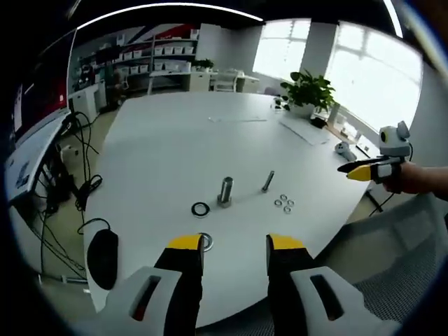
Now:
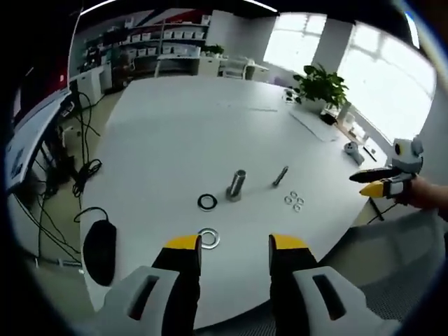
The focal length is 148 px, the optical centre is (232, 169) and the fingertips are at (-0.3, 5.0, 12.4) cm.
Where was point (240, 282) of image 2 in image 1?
[237, 283]
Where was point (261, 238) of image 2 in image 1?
[254, 241]
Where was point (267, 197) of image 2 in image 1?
[257, 202]
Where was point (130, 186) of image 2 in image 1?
[130, 198]
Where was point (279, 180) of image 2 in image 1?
[268, 185]
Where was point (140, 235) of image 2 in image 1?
[140, 242]
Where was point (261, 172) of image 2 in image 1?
[249, 178]
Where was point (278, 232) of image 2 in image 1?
[274, 232]
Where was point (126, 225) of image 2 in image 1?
[127, 234]
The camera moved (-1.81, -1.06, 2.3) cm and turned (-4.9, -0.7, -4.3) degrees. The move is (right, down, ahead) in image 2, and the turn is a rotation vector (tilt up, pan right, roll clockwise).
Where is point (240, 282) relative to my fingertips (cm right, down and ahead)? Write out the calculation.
Same point in image 1: (237, 283)
Lens distortion: too large to triangulate
Depth ≈ 18.1 cm
Right of the camera ≈ 1.2 cm
Down from the camera ≈ 17.5 cm
From the fingertips = (right, down, depth) − fingertips = (1.2, 17.5, 18.1) − (-0.3, 5.0, 12.4) = (1.5, 12.5, 5.7) cm
If I closed now, would that point be between the fingertips? no
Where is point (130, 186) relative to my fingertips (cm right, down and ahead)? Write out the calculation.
Same point in image 1: (130, 198)
Lens distortion: too large to triangulate
Depth ≈ 24.7 cm
Right of the camera ≈ -20.7 cm
Down from the camera ≈ 3.4 cm
From the fingertips = (right, down, depth) − fingertips = (-20.7, 3.4, 24.7) − (-0.3, 5.0, 12.4) = (-20.4, -1.6, 12.3) cm
If I closed now, would that point be between the fingertips? no
